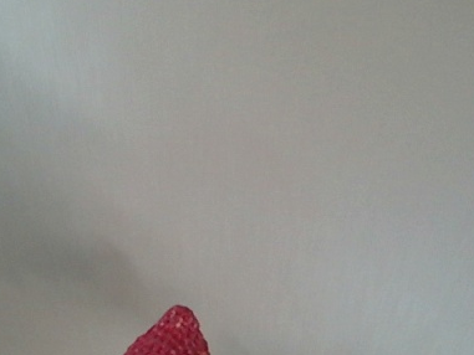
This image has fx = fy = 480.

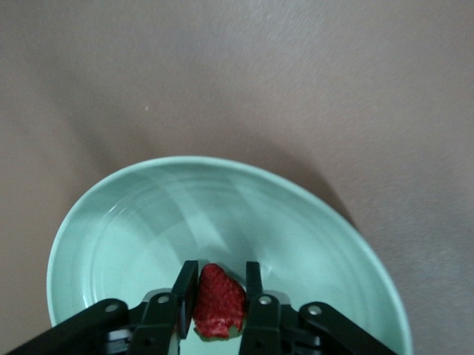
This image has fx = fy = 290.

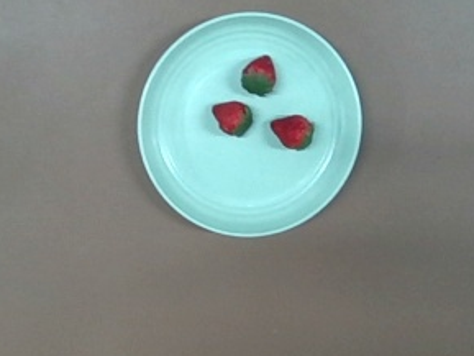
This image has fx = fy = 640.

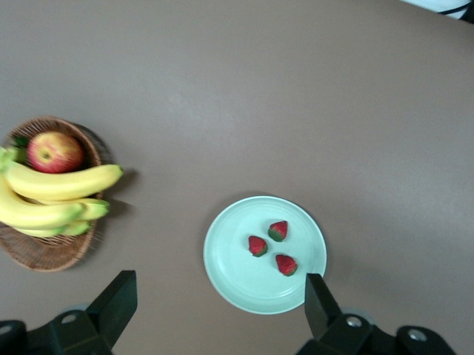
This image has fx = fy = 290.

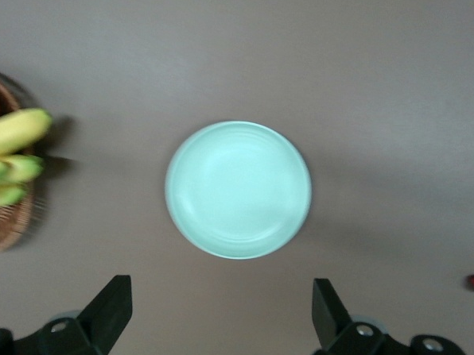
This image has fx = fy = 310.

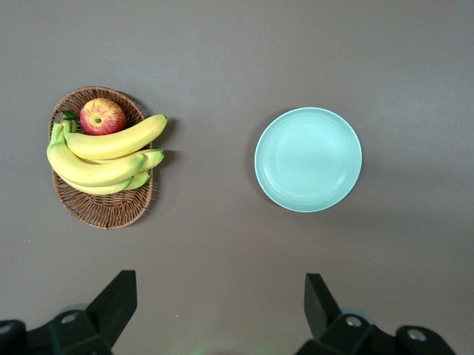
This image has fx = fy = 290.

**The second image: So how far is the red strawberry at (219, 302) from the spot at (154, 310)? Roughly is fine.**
approximately 4 centimeters

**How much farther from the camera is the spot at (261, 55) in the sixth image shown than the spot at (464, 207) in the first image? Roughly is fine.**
27 centimeters

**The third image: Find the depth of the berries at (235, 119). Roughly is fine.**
approximately 56 centimeters

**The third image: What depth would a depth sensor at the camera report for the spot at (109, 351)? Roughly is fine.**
approximately 62 centimeters

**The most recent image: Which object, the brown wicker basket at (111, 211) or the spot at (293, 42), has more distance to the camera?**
the brown wicker basket at (111, 211)

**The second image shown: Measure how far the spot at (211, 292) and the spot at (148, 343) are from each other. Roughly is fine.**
approximately 6 centimeters

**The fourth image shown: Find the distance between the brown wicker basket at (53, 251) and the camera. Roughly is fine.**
approximately 53 centimeters

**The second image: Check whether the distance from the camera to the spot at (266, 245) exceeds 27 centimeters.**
nope

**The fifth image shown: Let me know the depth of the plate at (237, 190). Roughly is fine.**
approximately 45 centimeters

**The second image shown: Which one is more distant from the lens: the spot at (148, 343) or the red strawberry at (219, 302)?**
the red strawberry at (219, 302)

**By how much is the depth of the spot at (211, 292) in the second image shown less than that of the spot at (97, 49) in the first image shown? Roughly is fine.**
11 centimeters

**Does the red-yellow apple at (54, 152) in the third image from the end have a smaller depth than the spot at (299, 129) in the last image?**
yep

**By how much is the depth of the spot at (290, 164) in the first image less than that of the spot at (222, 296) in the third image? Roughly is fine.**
37 centimeters

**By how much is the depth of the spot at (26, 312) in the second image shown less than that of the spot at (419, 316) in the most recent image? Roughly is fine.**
40 centimeters

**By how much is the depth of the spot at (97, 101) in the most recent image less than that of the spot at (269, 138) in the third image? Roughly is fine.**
10 centimeters

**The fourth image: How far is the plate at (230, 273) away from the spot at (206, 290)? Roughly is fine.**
approximately 6 centimeters

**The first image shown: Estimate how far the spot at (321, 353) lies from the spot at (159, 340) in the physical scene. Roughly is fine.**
approximately 13 centimeters

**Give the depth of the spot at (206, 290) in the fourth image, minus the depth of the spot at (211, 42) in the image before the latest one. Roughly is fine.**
10 centimeters

